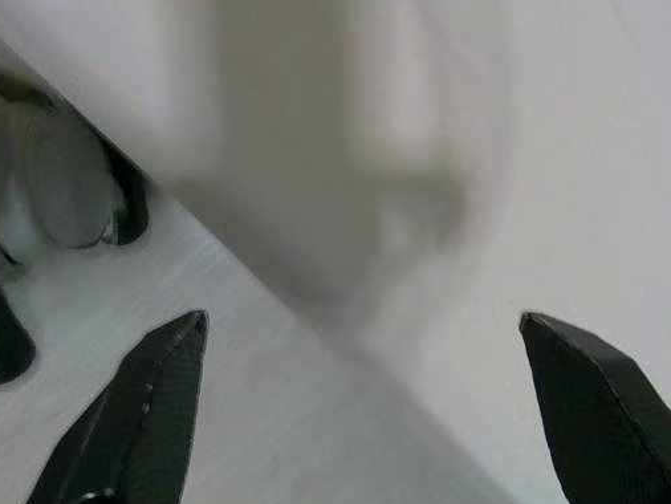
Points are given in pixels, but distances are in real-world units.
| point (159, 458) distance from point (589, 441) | 6.6 cm |
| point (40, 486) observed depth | 6.7 cm |
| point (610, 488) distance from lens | 7.9 cm |
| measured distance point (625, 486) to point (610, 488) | 0.4 cm |
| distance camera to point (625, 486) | 7.6 cm |
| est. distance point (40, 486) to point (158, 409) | 1.8 cm |
